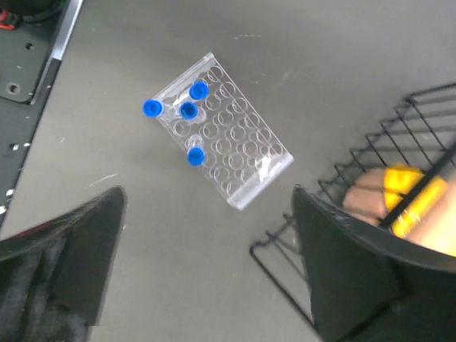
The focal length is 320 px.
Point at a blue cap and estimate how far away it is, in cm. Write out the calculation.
Location: (199, 90)
Edges: (192, 98), (206, 83)
Size in pixels = √((206 − 192)² + (98 − 83)²) = 21 px
Real size ≈ 1.5 cm
Depth = focal length × real size ÷ size in pixels = 320 × 1.5 ÷ 21 = 22.9 cm
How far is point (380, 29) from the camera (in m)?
0.39
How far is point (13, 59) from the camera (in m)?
0.27
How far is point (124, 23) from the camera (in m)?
0.31
